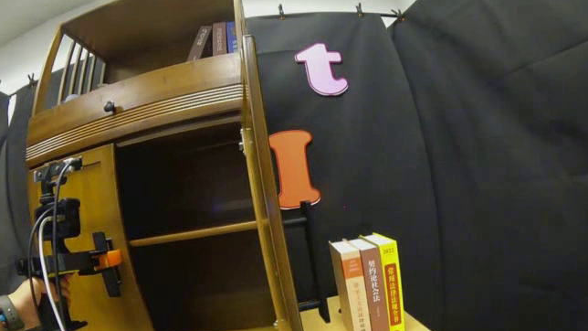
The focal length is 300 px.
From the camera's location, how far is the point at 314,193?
1.05 metres

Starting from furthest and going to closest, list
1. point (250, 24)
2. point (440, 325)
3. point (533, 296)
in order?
point (250, 24) > point (440, 325) > point (533, 296)

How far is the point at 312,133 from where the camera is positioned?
3.594 feet

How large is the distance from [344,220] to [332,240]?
0.310 ft

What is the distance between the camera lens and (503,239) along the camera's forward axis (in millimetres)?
729

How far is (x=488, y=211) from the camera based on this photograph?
2.615ft

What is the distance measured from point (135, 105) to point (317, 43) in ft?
2.96

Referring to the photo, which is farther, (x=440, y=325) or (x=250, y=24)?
(x=250, y=24)

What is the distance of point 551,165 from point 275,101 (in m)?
0.97

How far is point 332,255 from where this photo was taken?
2.172ft

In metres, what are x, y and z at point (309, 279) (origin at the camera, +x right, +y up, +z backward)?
(0.057, -0.466, -0.990)

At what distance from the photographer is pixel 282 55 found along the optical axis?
3.782 ft

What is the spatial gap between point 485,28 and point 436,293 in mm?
1144

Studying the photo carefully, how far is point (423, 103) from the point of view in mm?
1088

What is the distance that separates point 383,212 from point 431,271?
0.34 metres

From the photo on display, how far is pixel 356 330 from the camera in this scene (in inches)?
20.81

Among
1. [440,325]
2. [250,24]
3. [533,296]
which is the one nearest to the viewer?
[533,296]

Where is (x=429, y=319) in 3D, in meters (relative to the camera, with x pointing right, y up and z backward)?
(0.559, -0.689, -0.942)

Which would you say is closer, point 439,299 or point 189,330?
point 189,330

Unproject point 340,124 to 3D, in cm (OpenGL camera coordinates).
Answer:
(17.4, 18.0, -110.8)

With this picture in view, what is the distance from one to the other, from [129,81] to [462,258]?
1.19 metres

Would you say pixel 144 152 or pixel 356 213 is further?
pixel 356 213

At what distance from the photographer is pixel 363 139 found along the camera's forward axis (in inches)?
43.25
